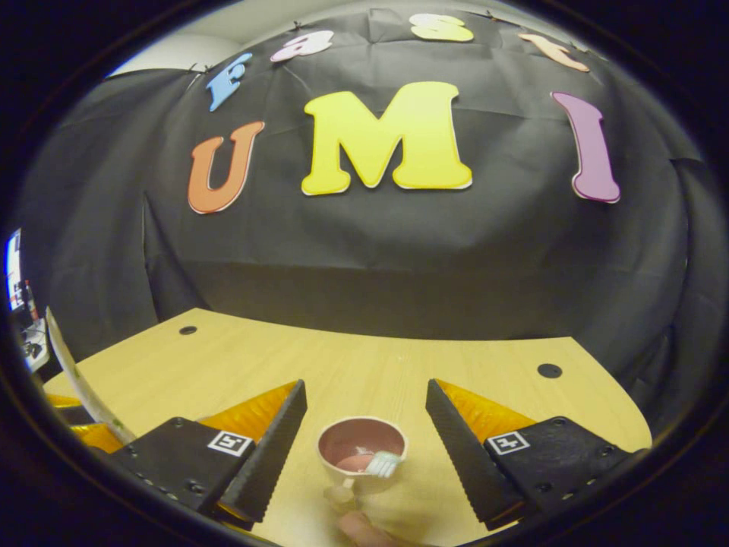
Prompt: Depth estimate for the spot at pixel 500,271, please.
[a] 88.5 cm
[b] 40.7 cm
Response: [b]

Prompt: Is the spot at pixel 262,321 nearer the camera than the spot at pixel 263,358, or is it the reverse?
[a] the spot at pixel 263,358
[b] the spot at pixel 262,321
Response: [a]

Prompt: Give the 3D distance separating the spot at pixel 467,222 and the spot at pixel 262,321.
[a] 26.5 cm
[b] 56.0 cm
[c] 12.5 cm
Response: [b]

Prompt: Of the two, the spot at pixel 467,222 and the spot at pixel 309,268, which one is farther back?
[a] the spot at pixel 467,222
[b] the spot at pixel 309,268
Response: [b]

